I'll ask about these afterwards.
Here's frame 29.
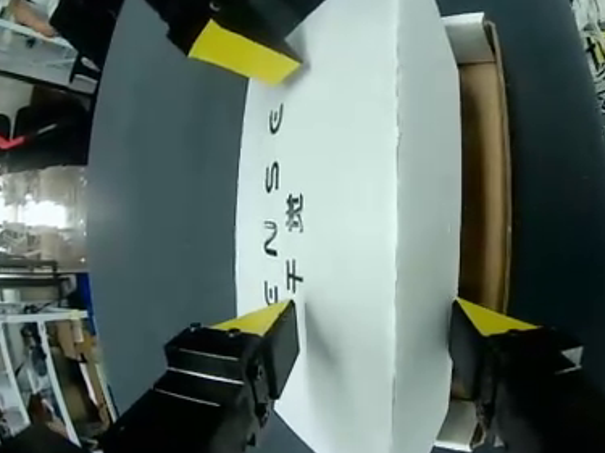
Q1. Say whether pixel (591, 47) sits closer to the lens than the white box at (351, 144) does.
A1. No

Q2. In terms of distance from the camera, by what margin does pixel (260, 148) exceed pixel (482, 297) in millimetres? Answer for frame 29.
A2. 25 millimetres farther.

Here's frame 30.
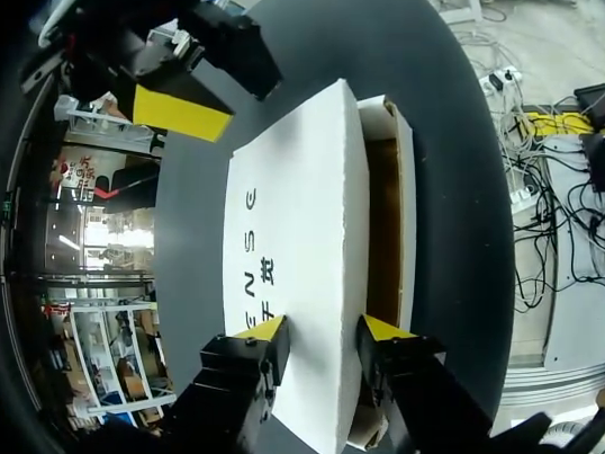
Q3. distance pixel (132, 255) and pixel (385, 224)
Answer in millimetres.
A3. Around 4891 millimetres, point to point.

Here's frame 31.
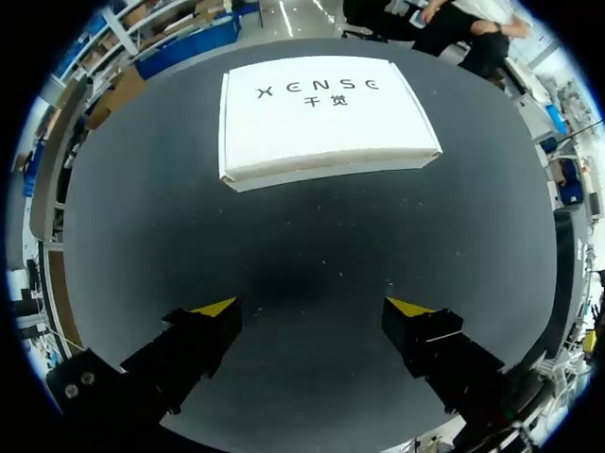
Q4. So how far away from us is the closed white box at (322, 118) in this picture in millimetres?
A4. Depth: 150 millimetres.

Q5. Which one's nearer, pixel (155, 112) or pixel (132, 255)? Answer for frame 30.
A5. The nearer one is pixel (155, 112).

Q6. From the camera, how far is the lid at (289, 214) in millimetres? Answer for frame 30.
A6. Roughly 126 millimetres.

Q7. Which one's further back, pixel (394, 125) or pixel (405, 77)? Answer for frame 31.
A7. It's pixel (405, 77).

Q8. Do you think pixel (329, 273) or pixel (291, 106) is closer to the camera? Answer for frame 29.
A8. It's pixel (329, 273).

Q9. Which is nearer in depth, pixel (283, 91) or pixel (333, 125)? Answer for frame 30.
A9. I'd say pixel (333, 125).

